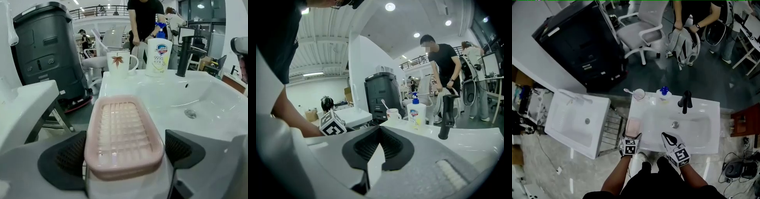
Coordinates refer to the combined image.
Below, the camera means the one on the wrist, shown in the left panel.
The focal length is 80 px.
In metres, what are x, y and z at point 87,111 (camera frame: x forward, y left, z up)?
(0.745, 0.364, -0.120)

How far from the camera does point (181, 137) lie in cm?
7.3

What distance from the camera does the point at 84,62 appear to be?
2.974 ft

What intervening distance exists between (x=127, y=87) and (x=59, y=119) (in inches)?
11.41

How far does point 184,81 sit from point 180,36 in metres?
2.171

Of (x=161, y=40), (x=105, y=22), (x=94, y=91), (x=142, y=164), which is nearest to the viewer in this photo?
(x=142, y=164)

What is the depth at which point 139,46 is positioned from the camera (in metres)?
0.800

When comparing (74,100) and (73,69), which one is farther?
(74,100)

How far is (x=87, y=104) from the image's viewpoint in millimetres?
820

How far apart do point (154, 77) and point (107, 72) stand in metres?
0.188

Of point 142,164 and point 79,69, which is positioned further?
point 79,69

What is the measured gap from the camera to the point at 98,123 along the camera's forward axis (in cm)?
10.9

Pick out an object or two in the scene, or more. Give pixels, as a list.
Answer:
- dish (123,130)

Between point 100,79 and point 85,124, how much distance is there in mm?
711

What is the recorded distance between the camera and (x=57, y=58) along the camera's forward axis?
18.82 inches

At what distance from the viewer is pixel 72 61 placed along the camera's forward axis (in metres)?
0.605

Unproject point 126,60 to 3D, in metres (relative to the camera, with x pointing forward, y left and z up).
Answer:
(0.226, -0.008, 0.120)

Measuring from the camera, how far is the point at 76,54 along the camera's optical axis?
27.95 inches
